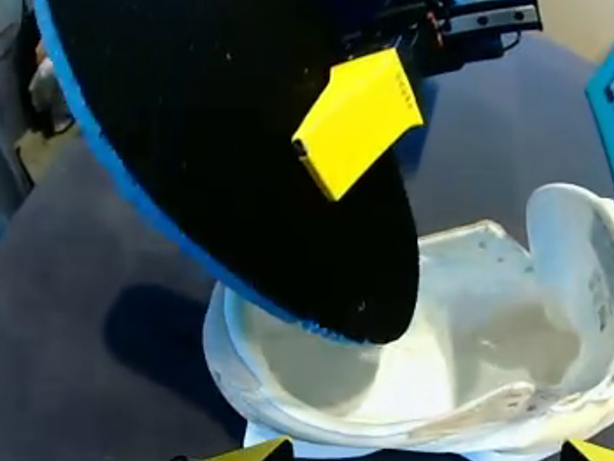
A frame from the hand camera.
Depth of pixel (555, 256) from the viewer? 123 mm
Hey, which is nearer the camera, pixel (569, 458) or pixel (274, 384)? Pixel (569, 458)
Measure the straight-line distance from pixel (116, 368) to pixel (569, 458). 260 mm
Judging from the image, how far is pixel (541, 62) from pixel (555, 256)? 622 mm
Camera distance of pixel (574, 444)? 70 mm
